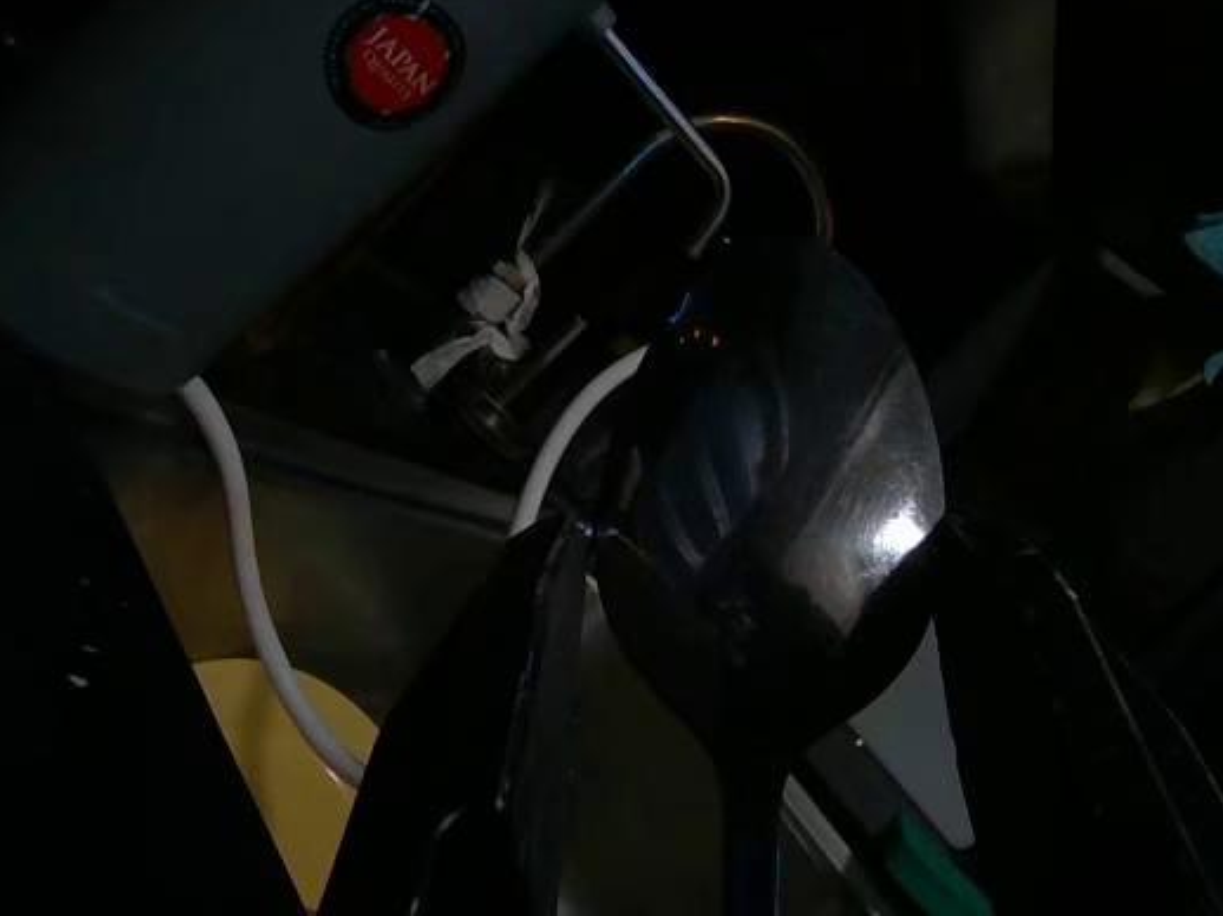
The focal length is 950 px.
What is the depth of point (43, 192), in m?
0.297
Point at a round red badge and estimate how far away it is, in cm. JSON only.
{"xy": [393, 64], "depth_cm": 31.0}
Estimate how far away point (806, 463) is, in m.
0.106
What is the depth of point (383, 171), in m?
0.339
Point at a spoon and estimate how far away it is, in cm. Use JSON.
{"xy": [806, 466], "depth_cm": 10.6}
